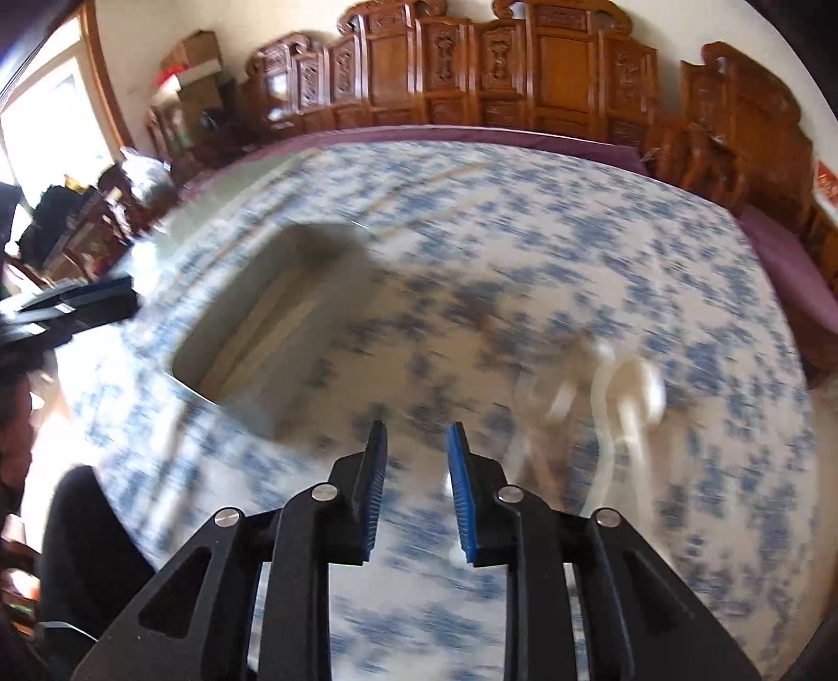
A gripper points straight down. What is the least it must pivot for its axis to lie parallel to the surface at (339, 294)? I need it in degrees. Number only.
0

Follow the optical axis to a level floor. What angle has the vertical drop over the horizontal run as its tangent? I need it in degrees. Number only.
51

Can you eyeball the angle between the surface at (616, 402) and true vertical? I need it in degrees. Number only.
67

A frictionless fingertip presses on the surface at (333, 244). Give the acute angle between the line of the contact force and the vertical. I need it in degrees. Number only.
83

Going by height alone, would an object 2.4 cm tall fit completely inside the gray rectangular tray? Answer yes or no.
Yes.

